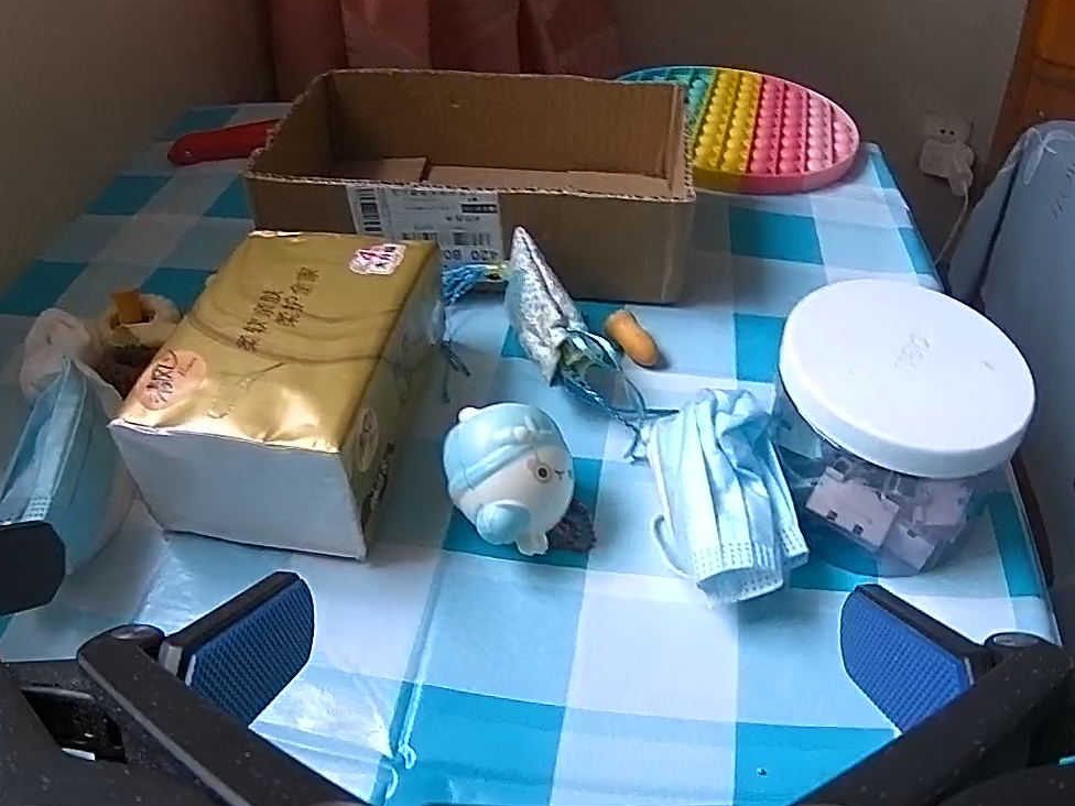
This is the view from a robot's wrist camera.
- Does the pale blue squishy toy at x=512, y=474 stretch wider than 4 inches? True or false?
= false
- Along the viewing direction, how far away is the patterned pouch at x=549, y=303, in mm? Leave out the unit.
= 352
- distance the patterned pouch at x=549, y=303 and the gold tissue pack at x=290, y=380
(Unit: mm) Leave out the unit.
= 120
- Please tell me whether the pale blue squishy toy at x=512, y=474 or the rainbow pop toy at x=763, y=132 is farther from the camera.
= rainbow pop toy
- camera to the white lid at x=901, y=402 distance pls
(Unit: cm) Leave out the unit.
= 26.8
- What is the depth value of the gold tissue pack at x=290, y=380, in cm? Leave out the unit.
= 28.1
